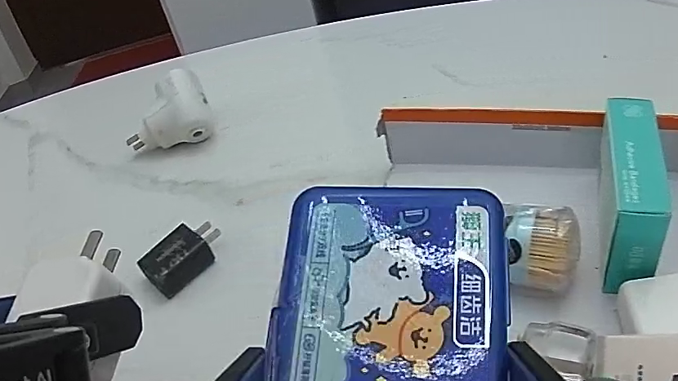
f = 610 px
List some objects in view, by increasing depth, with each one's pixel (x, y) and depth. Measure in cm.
teal cardboard box: [635, 213]; 29.3 cm
black power adapter: [183, 254]; 39.9 cm

